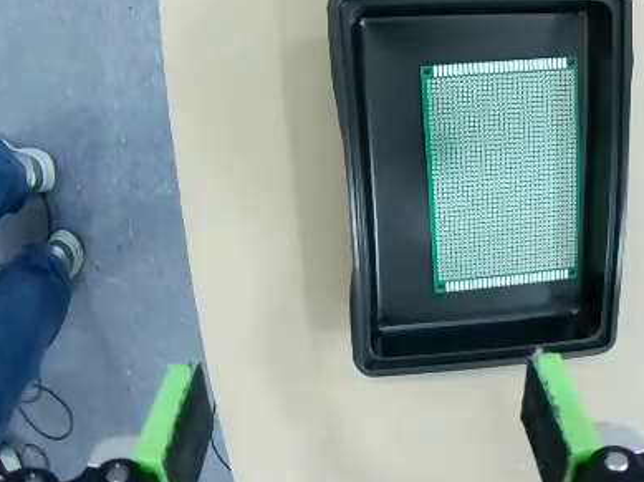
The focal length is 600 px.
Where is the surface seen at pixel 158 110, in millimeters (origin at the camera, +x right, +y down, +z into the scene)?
(-331, -256, 1149)

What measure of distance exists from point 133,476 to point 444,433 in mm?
274

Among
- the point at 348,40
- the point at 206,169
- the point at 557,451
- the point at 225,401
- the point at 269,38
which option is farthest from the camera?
the point at 225,401

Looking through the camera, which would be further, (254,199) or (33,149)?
(33,149)

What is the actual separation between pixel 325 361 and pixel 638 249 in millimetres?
187

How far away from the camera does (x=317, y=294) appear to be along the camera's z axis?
1.047 ft

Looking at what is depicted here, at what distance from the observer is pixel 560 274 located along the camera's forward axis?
0.306 metres

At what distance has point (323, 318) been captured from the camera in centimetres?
32.4

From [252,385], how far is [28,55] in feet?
3.532

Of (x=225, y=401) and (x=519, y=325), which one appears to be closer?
(x=519, y=325)

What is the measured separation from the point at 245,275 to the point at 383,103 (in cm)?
11.5

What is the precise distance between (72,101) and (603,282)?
1.137 meters

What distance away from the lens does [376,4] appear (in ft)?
0.790

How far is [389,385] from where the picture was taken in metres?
0.336

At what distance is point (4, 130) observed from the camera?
1.178 metres

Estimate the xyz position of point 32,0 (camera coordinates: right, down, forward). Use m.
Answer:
(-0.615, -0.483, 1.078)

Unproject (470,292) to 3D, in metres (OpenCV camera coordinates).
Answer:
(0.079, 0.028, 0.312)

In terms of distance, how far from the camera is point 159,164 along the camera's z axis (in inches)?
46.79

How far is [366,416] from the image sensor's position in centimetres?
34.5

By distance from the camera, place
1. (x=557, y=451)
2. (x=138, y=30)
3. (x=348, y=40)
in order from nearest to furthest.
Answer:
(x=557, y=451) → (x=348, y=40) → (x=138, y=30)

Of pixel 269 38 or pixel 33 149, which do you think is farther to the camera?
pixel 33 149

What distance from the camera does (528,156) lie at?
0.286m
